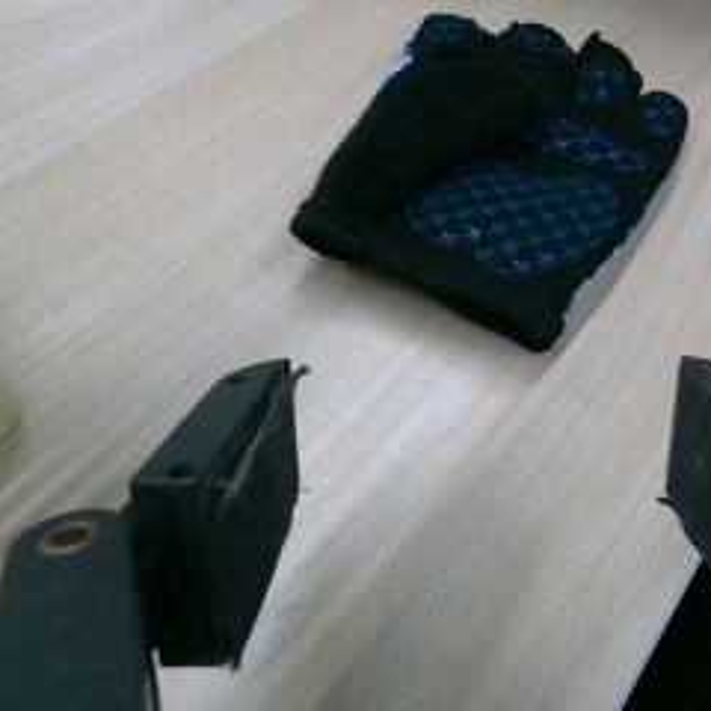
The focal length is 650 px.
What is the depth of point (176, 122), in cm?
18.4
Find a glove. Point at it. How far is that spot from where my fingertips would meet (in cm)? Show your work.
Where the fingertips would meet: pixel (490, 398), depth ≈ 11.4 cm
Glove: pixel (499, 167), depth ≈ 17.2 cm
Ahead = object depth - fingertip depth = 17.2 - 11.4 = 5.8 cm
Right of the fingertips ≈ 0.7 cm
Down from the fingertips ≈ -5.8 cm
Straight-line distance = √(ahead² + right² + down²) = √(5.8² + 0.7² + (-5.8)²) = 8.2 cm
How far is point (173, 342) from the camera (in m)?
0.147
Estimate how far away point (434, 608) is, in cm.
12.2
